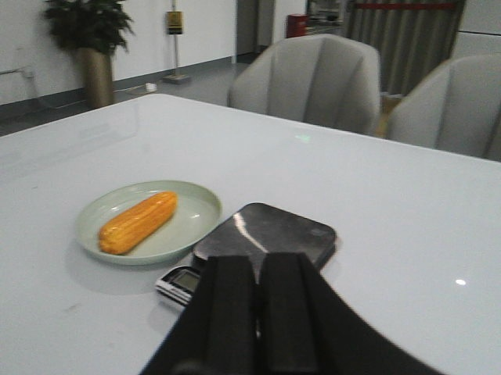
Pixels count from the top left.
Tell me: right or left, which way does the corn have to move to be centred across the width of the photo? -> right
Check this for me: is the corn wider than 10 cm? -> No.
